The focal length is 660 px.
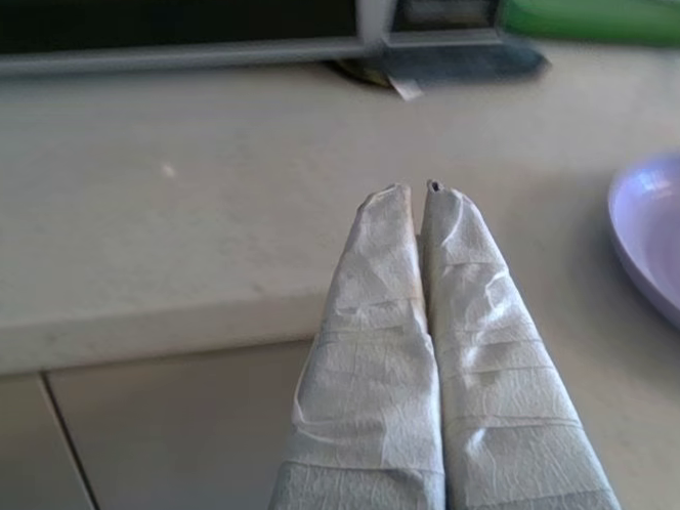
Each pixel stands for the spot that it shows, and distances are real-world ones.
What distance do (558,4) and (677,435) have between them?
0.470 metres

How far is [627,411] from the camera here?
32.0cm

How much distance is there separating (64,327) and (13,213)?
0.100 metres

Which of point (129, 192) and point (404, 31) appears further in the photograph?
point (404, 31)

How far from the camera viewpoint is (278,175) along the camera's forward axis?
1.455 feet

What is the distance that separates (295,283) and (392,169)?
12.9 cm

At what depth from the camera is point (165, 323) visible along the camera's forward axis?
354mm

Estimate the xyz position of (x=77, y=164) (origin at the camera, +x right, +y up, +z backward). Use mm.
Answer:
(-175, 61, -439)

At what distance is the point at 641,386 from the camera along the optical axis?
332 mm

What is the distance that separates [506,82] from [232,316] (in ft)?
1.103

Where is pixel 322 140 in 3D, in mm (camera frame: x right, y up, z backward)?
(-13, 83, -476)

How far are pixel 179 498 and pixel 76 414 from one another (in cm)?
12.4

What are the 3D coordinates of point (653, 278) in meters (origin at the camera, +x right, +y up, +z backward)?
(0.186, -0.013, -0.386)

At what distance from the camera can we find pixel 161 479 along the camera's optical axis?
477mm

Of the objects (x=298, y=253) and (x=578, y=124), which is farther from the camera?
(x=578, y=124)

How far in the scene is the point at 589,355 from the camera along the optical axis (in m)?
0.345

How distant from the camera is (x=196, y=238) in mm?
394

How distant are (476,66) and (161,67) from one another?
0.260m

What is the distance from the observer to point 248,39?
494 mm

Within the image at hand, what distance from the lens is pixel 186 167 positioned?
44.3 centimetres

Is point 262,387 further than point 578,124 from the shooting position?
No
